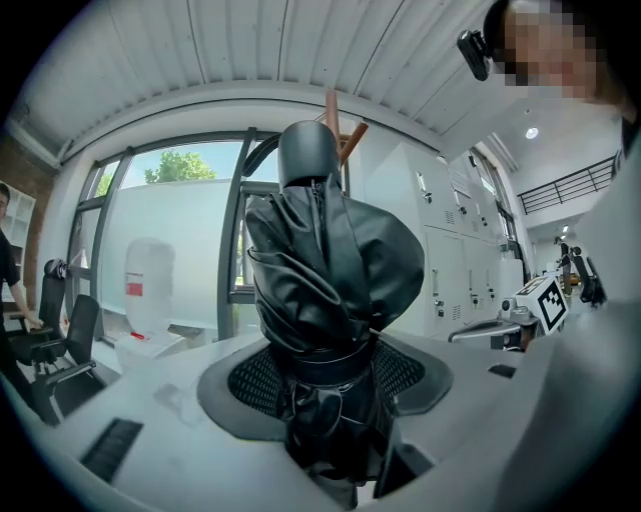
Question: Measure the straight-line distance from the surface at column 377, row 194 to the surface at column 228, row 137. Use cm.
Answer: ~147.3 centimetres

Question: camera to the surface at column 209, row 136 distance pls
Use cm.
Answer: It's roughly 104.7 centimetres from the lens.

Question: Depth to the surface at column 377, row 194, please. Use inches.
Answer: The depth is 33.0 inches.

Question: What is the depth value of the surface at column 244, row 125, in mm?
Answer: Depth: 1070 millimetres.

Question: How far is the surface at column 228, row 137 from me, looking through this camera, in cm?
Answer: Close to 109.5 centimetres.

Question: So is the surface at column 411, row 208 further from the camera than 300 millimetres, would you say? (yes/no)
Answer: yes

